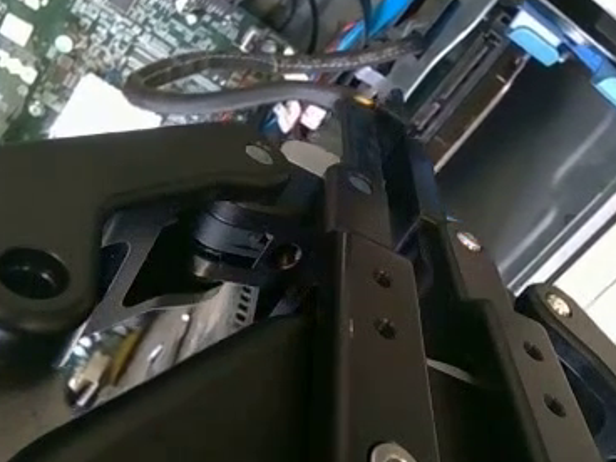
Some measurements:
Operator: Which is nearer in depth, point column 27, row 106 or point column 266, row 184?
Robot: Checking point column 27, row 106 against point column 266, row 184, the one with less depth is point column 266, row 184.
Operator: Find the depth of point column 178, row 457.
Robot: Measured from the camera, point column 178, row 457 is 6.8cm away.
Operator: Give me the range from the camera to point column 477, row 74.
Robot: Point column 477, row 74 appears at a camera distance of 20.1cm.
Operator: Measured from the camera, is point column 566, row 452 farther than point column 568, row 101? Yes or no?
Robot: No
